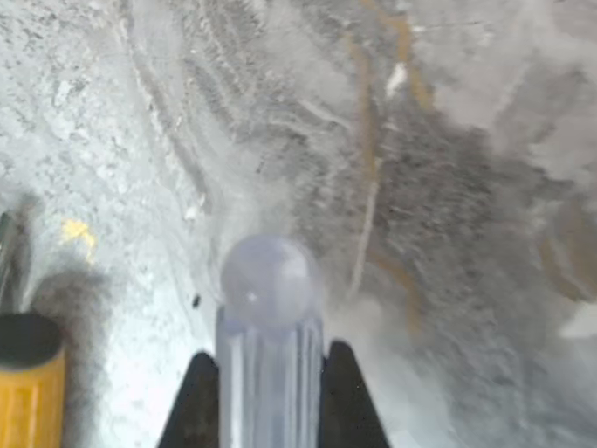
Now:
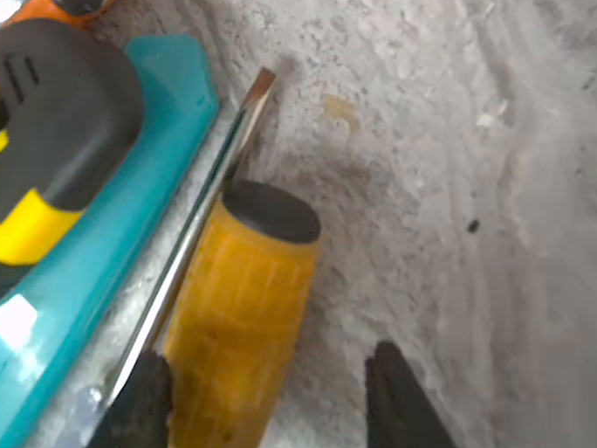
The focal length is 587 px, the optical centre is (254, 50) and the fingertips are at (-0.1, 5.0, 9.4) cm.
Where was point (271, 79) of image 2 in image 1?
[7, 224]
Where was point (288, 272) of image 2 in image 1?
[27, 395]
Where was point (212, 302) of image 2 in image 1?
out of view
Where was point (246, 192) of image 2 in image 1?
out of view
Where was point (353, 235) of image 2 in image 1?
[106, 332]
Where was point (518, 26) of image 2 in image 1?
[201, 132]
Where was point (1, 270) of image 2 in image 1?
out of view
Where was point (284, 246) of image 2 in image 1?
[24, 372]
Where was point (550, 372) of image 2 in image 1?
[271, 405]
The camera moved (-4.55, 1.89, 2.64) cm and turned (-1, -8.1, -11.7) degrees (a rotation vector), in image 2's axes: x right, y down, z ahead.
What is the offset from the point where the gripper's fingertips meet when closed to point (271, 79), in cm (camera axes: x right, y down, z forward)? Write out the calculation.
Same point in image 1: (7, 224)
Lens distortion: small
With the camera's turn undone = (7, 224) rotated by (1, 8.1, 11.7) degrees = (73, 162)
Shift in x = 73 - 271 = -198 px
Pixels from centre = 73 - 254 = -181 px
Depth = (focal length * move right - pixels from centre * move ahead) / shift = (587 * (-4.55) - (-181) * 2.64) / (-198) = (-2670.85 - (-477.84)) / (-198) = -2193.01 / (-198) = 11.1 cm
Right of the camera = (x - centre x) * depth / focal length = (271 - 254) * 11.1 / 587 = 0.3 cm
Down from the camera = (y - centre y) * depth / focal length = (79 - 50) * 11.1 / 587 = 0.5 cm
Offset = (right, down, depth) - fingertips = (0.3, 0.5, 11.1) - (-0.1, 5.0, 9.4) = (0.4, -4.5, 1.7) cm
If I closed now, would that point be between the fingertips? no
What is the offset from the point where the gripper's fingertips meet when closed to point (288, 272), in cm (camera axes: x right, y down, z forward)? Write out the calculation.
Same point in image 1: (27, 395)
Lens distortion: small
With the camera's turn undone = (27, 395) rotated by (1, 8.1, 11.7) degrees = (60, 323)
Shift in x = 60 - 288 = -228 px
Pixels from centre = 60 - 254 = -194 px
Depth = (focal length * move right - pixels from centre * move ahead) / shift = (587 * (-4.55) - (-194) * 2.64) / (-228) = (-2670.85 - (-512.16)) / (-228) = -2158.69 / (-228) = 9.5 cm
Right of the camera ~ 0.6 cm
Down from the camera ~ 3.4 cm
Offset = (right, down, depth) - fingertips = (0.6, 3.4, 9.5) - (-0.1, 5.0, 9.4) = (0.7, -1.6, 0.1) cm
If I closed now, would that point be between the fingertips? maybe
